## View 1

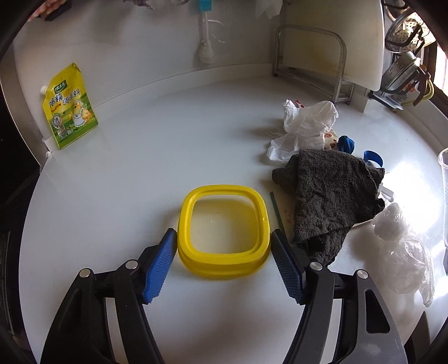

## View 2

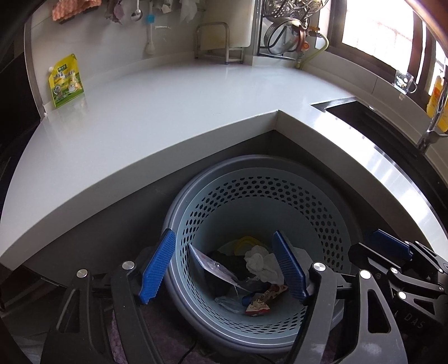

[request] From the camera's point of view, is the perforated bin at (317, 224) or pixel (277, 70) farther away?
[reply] pixel (277, 70)
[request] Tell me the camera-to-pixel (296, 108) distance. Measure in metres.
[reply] 0.250 meters
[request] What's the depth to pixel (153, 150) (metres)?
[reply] 0.159 meters
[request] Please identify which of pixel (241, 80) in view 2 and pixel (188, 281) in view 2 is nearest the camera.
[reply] pixel (188, 281) in view 2
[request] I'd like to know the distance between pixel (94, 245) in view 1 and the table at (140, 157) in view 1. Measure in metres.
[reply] 0.125 meters
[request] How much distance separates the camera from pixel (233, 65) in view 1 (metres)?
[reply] 0.361 meters
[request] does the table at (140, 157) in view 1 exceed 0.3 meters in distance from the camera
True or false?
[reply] false
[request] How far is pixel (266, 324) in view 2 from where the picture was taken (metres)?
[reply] 0.183 meters
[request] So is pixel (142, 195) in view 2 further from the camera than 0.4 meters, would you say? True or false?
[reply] false
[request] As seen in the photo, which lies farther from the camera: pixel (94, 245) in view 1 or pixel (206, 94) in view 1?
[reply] pixel (206, 94) in view 1
